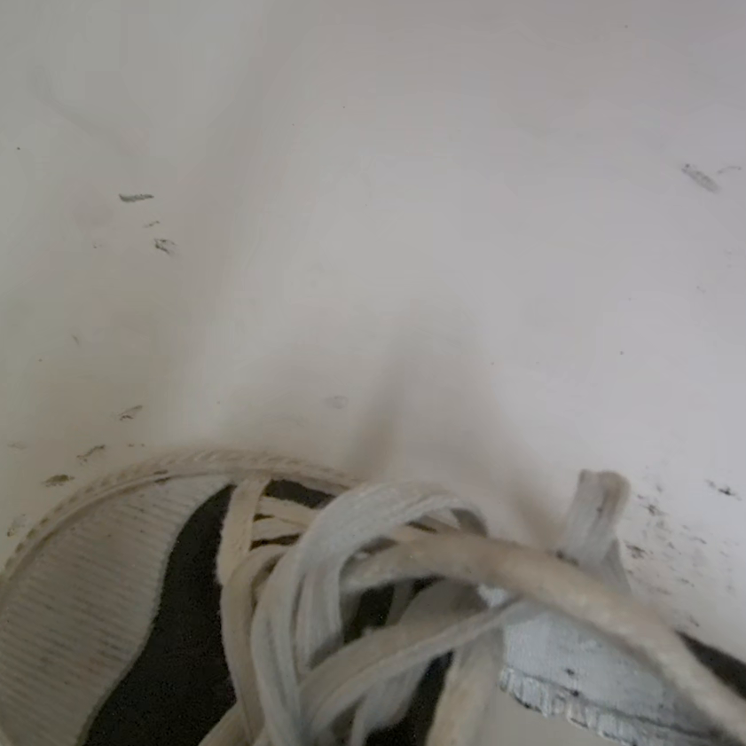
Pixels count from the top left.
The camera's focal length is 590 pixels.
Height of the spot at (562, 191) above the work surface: 0.0 inches
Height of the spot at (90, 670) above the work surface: 1.4 inches
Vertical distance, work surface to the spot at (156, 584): 1.5 inches
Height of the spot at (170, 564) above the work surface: 1.5 inches
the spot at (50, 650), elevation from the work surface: 1.4 inches
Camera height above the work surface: 6.7 inches
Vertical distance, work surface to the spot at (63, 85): 0.0 inches
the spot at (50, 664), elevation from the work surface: 1.4 inches
